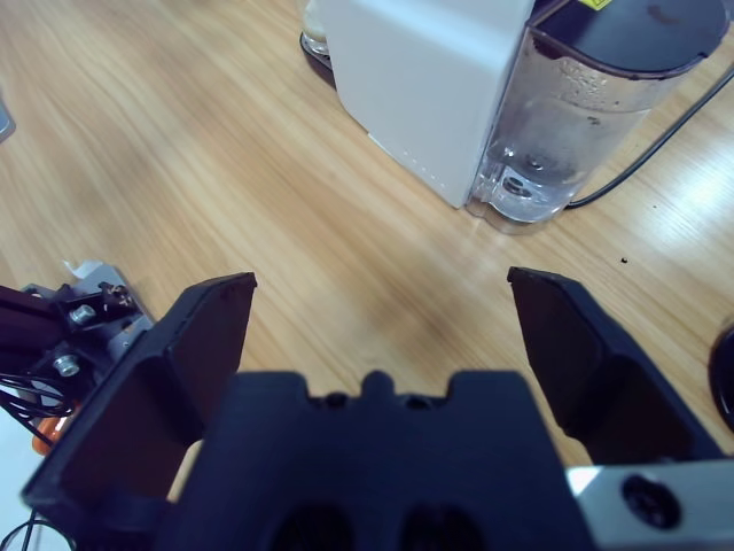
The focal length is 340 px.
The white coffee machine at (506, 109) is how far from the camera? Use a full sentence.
The white coffee machine at (506, 109) is at a depth of 202 millimetres.

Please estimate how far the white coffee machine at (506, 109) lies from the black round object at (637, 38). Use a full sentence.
As the crow flies, the white coffee machine at (506, 109) to the black round object at (637, 38) is 67 millimetres.

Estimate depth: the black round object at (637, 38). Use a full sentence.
The camera sees the black round object at (637, 38) at a depth of 151 millimetres.

